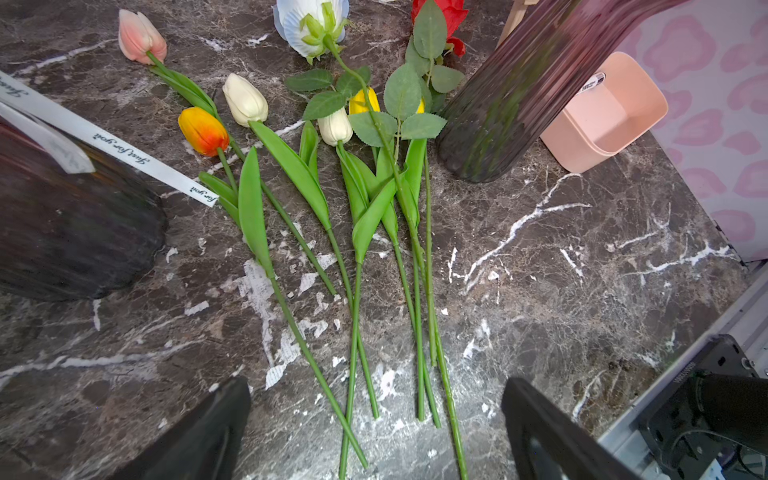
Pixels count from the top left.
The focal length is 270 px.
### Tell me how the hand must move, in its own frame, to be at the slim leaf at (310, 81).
Left: 7.0 cm, then up: 10.0 cm, then forward: 27.3 cm.

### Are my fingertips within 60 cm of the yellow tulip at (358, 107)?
Yes.

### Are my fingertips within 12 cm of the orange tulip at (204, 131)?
No.

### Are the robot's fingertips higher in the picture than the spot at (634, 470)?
Yes.

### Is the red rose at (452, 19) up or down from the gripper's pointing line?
Up.

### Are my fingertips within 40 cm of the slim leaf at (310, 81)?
Yes.

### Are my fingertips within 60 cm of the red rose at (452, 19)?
Yes.

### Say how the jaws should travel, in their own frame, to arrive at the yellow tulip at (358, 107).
Left: 1.8 cm, then up: 7.6 cm, then forward: 25.2 cm.

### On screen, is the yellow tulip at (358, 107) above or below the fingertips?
Above.

